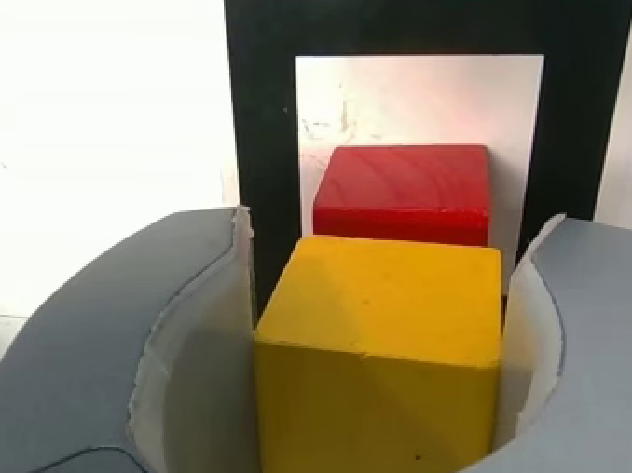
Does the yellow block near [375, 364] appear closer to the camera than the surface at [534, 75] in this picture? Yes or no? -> Yes.
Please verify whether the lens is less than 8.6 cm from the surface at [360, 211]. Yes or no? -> No.
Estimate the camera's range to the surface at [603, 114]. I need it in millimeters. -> 189 mm.
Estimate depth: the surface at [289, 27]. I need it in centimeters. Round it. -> 19 cm.
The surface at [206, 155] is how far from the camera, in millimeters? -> 210 mm.
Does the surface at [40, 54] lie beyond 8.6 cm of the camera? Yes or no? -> Yes.
